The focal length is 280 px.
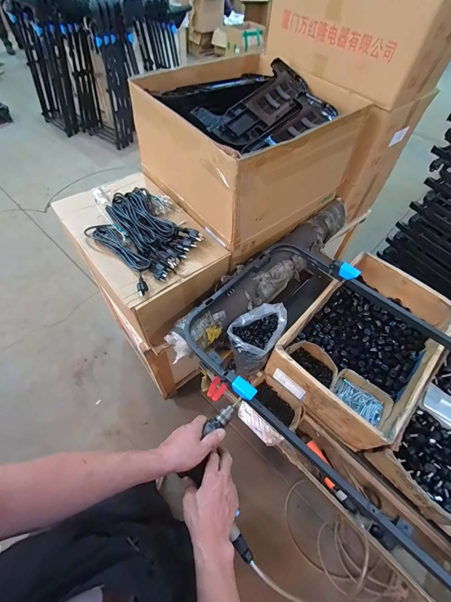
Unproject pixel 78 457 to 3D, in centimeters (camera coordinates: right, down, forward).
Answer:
(-23.7, 25.2, 45.2)

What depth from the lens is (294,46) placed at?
948 mm

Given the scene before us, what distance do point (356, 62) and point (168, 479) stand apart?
5.676 ft

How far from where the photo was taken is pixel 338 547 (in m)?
1.176

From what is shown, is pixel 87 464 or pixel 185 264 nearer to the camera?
pixel 87 464

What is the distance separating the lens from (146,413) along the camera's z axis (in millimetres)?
1444

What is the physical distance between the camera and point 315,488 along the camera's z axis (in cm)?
128.8

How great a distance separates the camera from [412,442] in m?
0.762

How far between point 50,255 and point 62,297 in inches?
15.81

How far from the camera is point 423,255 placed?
153.4 cm

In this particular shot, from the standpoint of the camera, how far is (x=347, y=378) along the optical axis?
85.0 centimetres

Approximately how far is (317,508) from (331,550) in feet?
0.490

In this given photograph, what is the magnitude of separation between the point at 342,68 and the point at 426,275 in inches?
46.18

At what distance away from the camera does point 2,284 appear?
73.18 inches

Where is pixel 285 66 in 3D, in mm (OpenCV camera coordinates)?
(216, -840, 1003)

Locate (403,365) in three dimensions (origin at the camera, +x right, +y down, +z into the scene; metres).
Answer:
(0.549, 0.199, 0.862)

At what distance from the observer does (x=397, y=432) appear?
2.182 ft

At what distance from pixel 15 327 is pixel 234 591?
1.843 meters

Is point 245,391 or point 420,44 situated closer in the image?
point 245,391

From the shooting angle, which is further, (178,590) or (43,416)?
(43,416)

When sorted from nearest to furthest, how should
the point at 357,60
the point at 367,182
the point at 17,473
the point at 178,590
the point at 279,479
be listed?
1. the point at 17,473
2. the point at 178,590
3. the point at 357,60
4. the point at 367,182
5. the point at 279,479

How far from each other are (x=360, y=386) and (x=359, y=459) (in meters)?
0.197

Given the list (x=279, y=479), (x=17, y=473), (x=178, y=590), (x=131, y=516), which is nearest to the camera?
(x=17, y=473)
